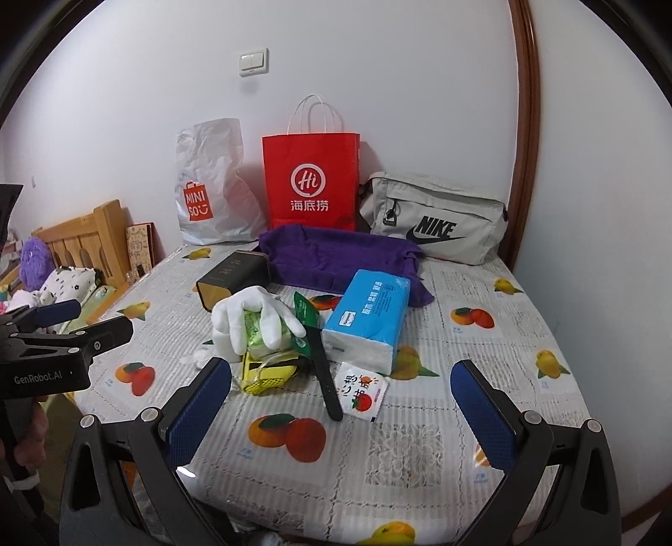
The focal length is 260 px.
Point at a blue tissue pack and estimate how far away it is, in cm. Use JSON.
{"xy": [360, 334], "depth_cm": 29.6}
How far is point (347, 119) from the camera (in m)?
0.602
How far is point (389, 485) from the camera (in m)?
0.188
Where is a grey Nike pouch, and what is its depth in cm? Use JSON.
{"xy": [456, 224], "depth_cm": 54.5}
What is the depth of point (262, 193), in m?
0.718
